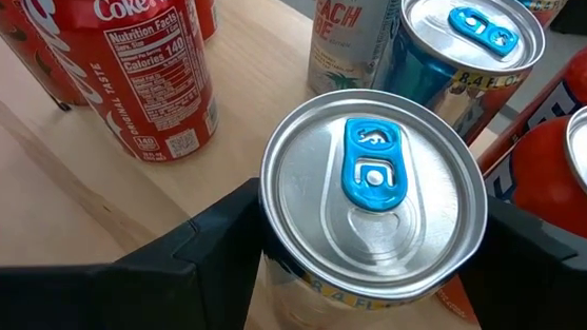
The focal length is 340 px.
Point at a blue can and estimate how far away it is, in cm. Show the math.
Pixel: (465, 52)
Edges: (400, 17), (517, 87)
Span in pixels = √((517 - 400)² + (87 - 17)²) = 136 px
True span ≈ 4.5 cm
Depth = focal length × true span / span in pixels = 340 × 4.5 / 136 = 11.2 cm
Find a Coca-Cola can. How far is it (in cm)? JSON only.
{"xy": [110, 4], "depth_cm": 12.7}
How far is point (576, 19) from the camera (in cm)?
186.5
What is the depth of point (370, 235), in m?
0.075
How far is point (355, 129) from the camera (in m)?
0.090
